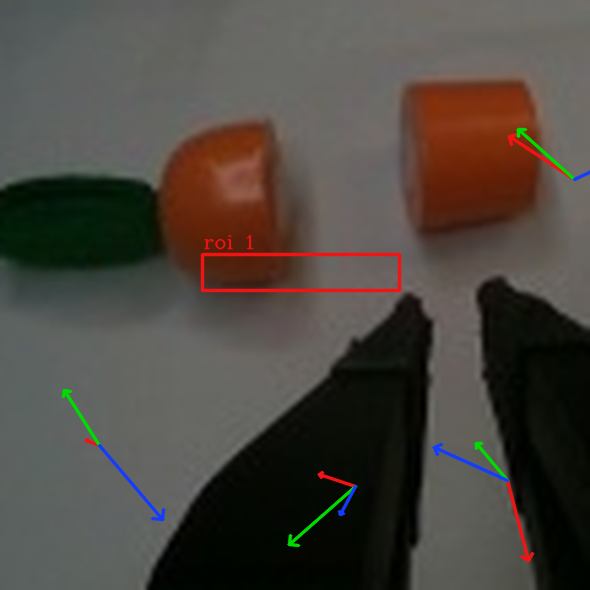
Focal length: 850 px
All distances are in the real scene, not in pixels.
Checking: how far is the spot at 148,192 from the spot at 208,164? 2.3 cm
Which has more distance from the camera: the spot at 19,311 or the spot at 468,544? the spot at 19,311
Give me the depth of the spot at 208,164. 26.5 cm
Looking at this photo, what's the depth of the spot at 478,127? 26.6 cm
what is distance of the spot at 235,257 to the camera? 26.8 cm
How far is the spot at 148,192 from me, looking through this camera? 27.6 cm
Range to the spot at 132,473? 26.7 cm
